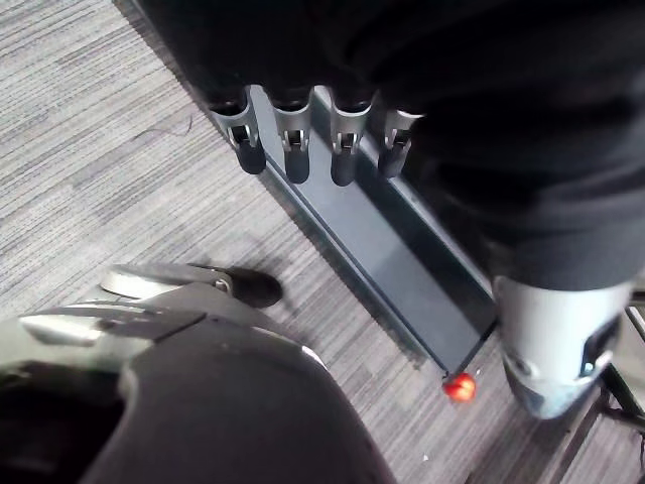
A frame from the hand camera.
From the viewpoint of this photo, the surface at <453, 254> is 21 inches away.
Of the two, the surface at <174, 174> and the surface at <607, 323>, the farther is the surface at <174, 174>.
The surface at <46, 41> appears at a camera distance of 20 inches.
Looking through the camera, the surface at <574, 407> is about 30 inches away.
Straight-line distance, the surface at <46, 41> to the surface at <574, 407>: 53 inches.
